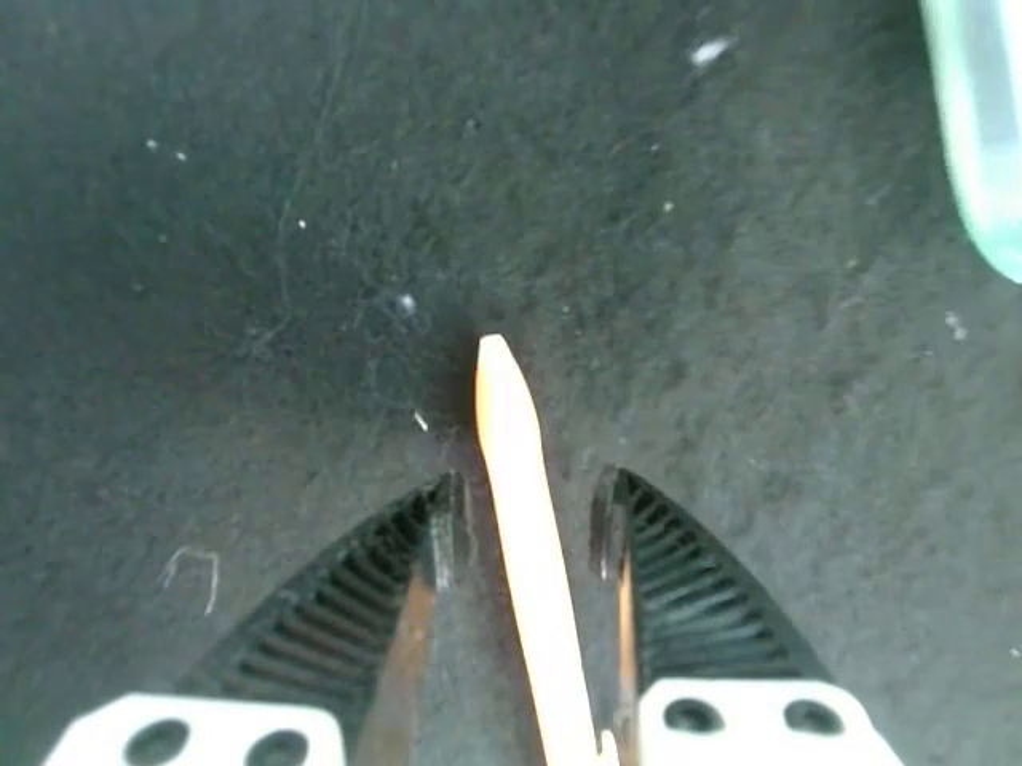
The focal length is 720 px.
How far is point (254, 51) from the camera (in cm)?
11.9
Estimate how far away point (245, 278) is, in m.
0.125
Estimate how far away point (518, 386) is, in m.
0.138
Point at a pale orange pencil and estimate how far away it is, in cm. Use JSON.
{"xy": [508, 415], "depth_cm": 13.6}
